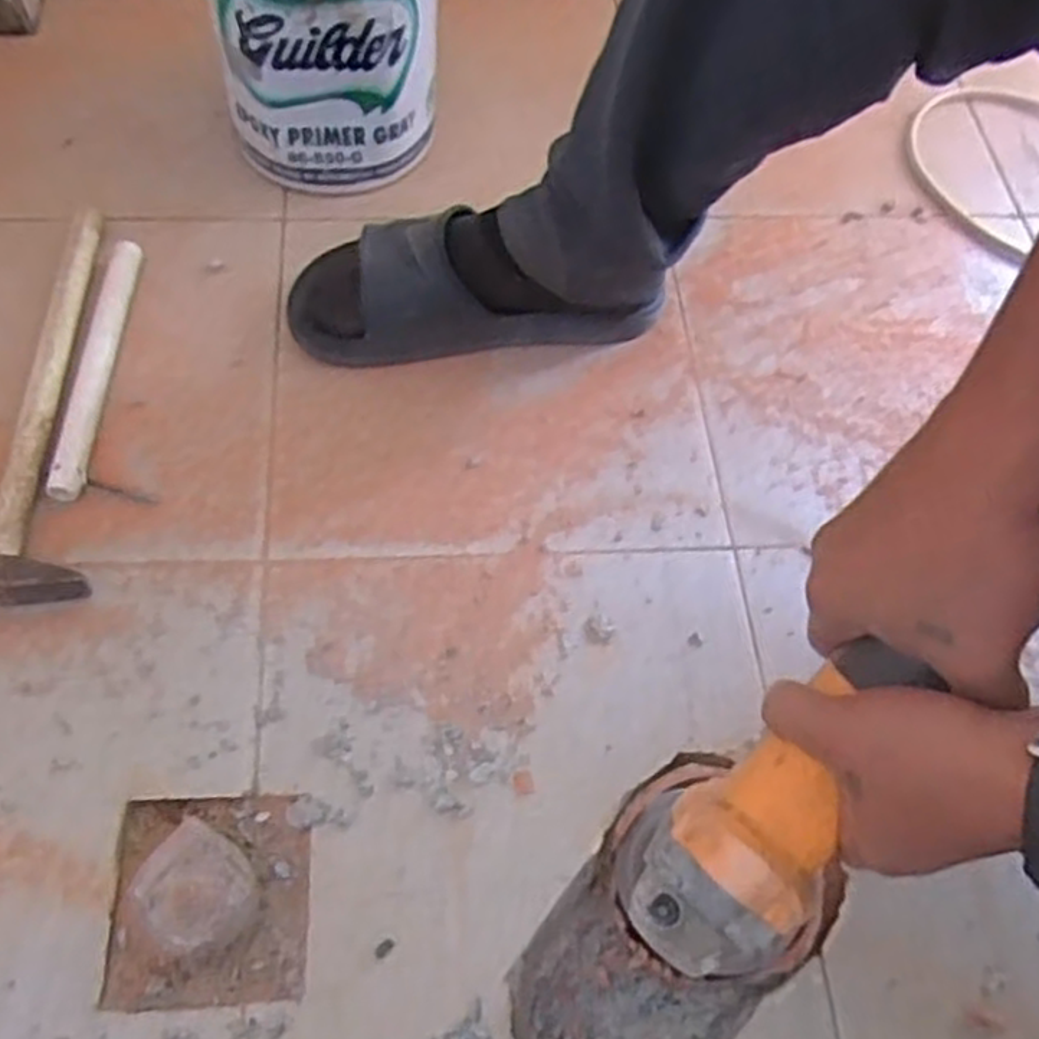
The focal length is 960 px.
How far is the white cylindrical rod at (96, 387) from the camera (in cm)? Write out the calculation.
Edge pixels: (126, 240), (60, 503)
Real size ≈ 18.3 cm
Size in the image = √((126 - 60)² + (503 - 240)²) = 271 px
Distance = focal length × real size / size in the image = 960 × 18.3 / 271 = 64.8 cm
